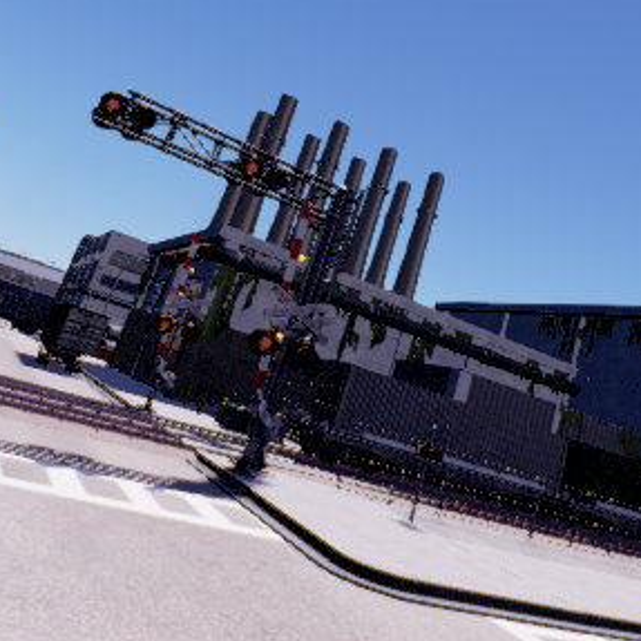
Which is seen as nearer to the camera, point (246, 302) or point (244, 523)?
point (244, 523)

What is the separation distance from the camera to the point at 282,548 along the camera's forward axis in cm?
1412

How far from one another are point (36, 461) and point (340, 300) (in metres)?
33.1

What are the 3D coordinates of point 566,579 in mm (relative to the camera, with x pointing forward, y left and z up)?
(18778, -6319, -6412)

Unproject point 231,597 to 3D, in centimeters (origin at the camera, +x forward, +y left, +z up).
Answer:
(1023, 106, -348)

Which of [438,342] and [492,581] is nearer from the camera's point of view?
[492,581]

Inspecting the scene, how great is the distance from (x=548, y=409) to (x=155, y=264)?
35.1m

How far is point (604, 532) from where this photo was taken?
3595 cm

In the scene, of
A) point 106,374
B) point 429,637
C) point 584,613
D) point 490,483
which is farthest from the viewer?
point 106,374

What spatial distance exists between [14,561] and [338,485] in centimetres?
1555

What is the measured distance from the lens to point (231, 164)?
21.8 metres

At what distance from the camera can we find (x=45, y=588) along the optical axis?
341 inches

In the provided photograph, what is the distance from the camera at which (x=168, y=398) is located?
44.2 meters

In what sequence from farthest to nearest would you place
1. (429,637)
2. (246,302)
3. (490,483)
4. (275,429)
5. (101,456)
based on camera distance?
1. (246,302)
2. (490,483)
3. (275,429)
4. (101,456)
5. (429,637)

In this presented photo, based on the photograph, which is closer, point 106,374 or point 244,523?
point 244,523

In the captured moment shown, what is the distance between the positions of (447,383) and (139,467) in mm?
28465

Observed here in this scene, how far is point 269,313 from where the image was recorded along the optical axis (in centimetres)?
2040

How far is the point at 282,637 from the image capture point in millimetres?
9230

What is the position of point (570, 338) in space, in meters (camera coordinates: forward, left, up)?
(58.13, -20.88, -1.37)

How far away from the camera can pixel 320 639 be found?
31.3ft

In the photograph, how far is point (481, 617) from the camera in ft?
43.4

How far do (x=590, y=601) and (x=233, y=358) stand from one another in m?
32.4

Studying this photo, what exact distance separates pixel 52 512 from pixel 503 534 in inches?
733
